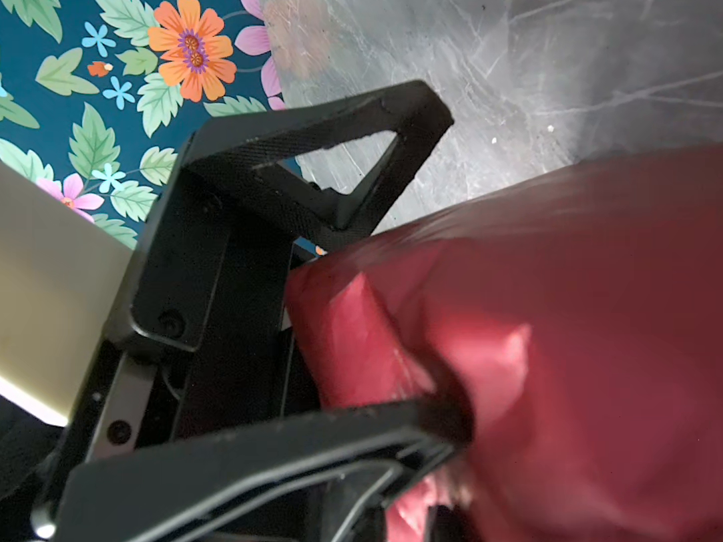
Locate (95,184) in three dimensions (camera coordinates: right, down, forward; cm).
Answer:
(-31.2, -9.6, 56.5)

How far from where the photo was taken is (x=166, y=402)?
0.132 meters

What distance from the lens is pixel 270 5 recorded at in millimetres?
460

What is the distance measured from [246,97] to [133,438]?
1.796ft

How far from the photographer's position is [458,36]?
8.95 inches

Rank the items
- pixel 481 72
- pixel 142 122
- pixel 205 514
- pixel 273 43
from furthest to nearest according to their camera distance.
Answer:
pixel 142 122 → pixel 273 43 → pixel 481 72 → pixel 205 514

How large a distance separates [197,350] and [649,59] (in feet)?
0.555

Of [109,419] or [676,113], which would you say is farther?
[676,113]

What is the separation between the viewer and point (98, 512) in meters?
0.088

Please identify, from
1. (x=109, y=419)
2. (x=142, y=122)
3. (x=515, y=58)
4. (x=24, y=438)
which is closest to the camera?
(x=109, y=419)

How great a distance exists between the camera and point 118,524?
85 millimetres

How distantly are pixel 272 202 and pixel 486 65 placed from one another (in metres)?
0.135

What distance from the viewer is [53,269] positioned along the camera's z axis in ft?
0.420

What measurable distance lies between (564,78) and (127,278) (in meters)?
0.173

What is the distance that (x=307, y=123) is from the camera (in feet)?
0.398

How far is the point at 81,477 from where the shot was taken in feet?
0.308

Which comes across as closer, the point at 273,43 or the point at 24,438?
the point at 24,438

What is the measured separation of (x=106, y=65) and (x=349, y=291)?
21.84 inches

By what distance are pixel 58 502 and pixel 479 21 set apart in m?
0.228

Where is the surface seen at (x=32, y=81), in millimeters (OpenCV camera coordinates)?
(-343, -187, 508)

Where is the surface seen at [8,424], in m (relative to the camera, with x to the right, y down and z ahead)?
(-0.115, 0.047, 0.158)

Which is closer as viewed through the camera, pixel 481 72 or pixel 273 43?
pixel 481 72

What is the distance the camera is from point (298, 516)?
111 millimetres
